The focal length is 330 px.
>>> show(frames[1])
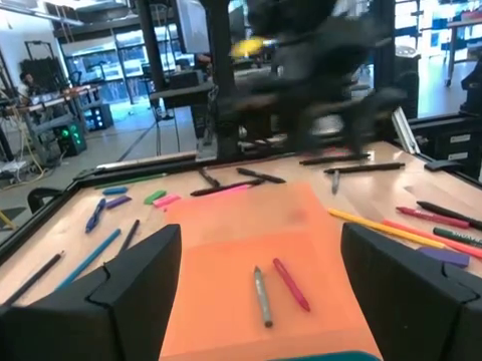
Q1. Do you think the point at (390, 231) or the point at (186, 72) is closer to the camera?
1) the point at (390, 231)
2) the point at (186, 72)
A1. 1

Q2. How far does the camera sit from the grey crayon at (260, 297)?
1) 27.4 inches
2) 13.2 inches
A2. 2

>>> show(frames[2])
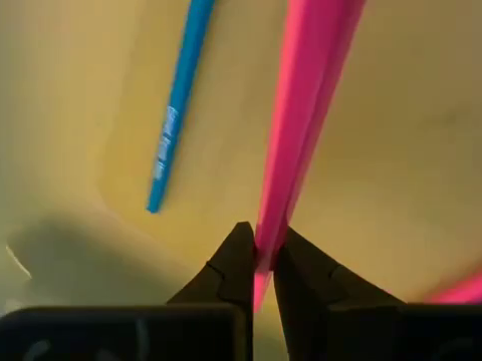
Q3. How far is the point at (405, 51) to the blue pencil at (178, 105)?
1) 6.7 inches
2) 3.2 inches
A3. 2

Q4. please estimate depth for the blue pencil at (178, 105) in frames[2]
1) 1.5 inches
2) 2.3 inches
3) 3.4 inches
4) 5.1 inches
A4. 4

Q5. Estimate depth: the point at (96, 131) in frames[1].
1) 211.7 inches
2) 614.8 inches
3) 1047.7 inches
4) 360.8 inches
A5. 1

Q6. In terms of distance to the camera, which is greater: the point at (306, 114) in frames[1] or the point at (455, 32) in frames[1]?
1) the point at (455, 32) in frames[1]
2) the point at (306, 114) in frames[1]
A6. 1

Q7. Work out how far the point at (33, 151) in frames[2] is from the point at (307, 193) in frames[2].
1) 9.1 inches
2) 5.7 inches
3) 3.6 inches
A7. 2

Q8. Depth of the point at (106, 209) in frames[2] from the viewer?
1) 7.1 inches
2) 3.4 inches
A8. 1

